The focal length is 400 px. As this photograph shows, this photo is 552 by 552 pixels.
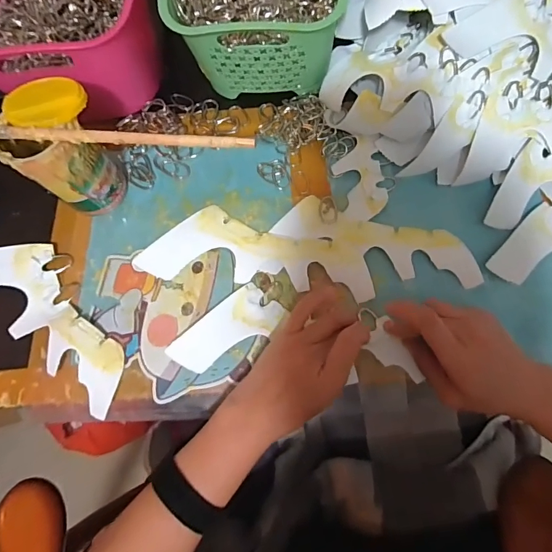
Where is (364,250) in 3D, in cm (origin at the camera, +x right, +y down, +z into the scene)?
(9.3, -3.0, 41.0)

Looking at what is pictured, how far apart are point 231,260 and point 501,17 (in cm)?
36.3

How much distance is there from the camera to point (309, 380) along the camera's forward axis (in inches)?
12.83

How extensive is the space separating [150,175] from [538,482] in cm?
53.9

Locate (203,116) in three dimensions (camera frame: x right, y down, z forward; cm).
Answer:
(-8.6, -19.8, 47.9)

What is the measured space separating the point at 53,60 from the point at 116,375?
1.091 ft

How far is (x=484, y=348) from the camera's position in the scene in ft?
1.041

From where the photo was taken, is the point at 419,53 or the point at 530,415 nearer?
the point at 530,415

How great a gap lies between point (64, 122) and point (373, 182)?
0.301 m

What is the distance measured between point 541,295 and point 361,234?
0.189m

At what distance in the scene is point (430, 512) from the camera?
0.492 m

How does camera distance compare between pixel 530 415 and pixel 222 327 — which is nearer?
pixel 530 415

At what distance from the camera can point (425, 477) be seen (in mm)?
503

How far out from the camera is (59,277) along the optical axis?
0.451 m

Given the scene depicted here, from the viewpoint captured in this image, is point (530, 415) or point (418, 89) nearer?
point (530, 415)

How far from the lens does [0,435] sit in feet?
3.971

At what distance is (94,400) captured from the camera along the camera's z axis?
41.3 centimetres

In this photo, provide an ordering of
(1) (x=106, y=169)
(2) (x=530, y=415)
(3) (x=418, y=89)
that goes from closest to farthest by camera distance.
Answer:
1. (2) (x=530, y=415)
2. (3) (x=418, y=89)
3. (1) (x=106, y=169)

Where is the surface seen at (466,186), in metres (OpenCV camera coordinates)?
(0.211, -0.100, 0.416)

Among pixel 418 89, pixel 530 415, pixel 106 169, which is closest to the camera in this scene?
pixel 530 415

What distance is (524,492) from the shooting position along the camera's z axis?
44.3 cm

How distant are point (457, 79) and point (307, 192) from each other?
0.195 metres

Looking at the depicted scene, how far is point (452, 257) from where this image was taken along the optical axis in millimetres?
399
